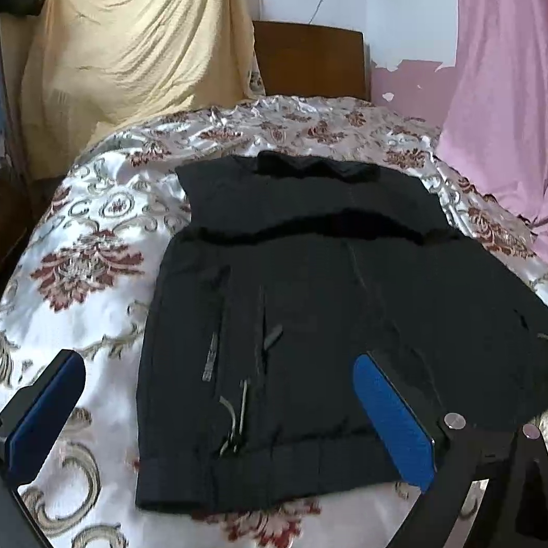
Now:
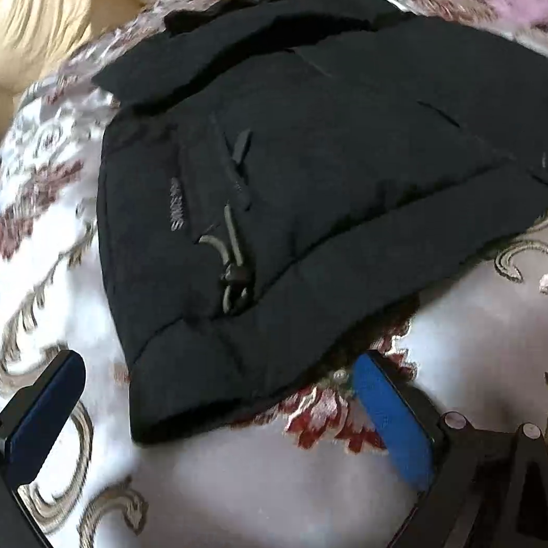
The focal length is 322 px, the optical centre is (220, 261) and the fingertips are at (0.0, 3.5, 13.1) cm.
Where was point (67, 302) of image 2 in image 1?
[99, 382]
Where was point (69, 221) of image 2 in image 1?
[120, 313]
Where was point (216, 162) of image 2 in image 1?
[250, 337]
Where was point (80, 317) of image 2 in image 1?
[107, 400]
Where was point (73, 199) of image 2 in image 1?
[128, 295]
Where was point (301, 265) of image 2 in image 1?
[276, 449]
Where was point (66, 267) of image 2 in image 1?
[107, 354]
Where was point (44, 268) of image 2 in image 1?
[87, 340]
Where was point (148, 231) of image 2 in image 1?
[184, 367]
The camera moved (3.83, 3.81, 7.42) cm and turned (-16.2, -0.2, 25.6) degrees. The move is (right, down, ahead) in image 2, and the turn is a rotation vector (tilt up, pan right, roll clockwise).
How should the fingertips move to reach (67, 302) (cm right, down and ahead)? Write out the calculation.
In image 1: (99, 382)
Lens distortion: too large to triangulate
Depth by eye: about 19.3 cm
Right of the camera: about -10.0 cm
Down from the camera: about 2.7 cm
Offset = (right, down, depth) - fingertips = (-10.0, 2.7, 19.3) - (0.0, 3.5, 13.1) = (-10.0, -0.8, 6.2) cm
Would the fingertips close on that exact spot? no
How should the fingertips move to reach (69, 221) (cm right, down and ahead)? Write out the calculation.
In image 1: (120, 313)
Lens distortion: too large to triangulate
Depth by eye: about 24.8 cm
Right of the camera: about -12.6 cm
Down from the camera: about -3.4 cm
Offset = (right, down, depth) - fingertips = (-12.6, -3.4, 24.8) - (0.0, 3.5, 13.1) = (-12.6, -6.9, 11.7) cm
Would the fingertips close on that exact spot? no
